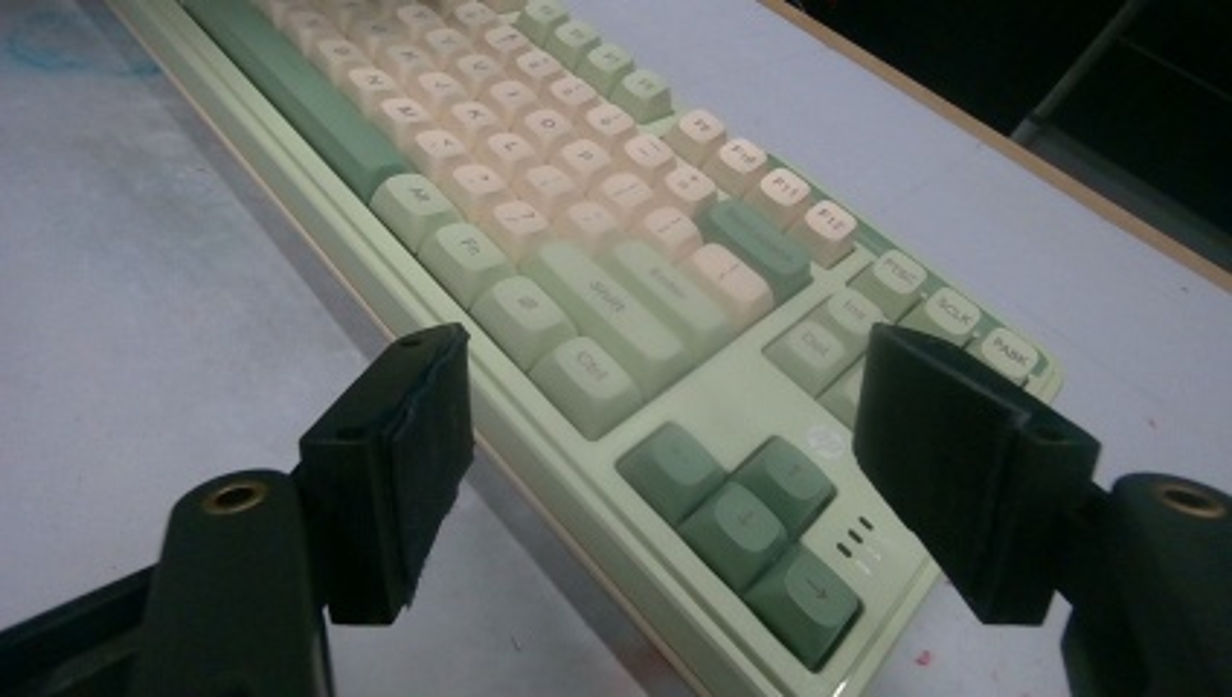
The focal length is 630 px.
Does the green space bar have to shift right or left so it's in the horizontal middle of the photo?
Right
Is the Ctrl key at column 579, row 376 too wide for gripper fingers that max out at 5 centimetres?
No
For reaching the Ctrl key, does the keyboard at column 536, row 204 go up or down in the picture?
Down
Going by the image alone, is the green space bar on the right or the left of the Ctrl key?
Left
If the robot picked up the keyboard at column 536, row 204, which horizontal direction would it need to carry it to reach the green space bar?
Left
The green space bar won't move. To reach it, does the Ctrl key go up or down in the image?
Up
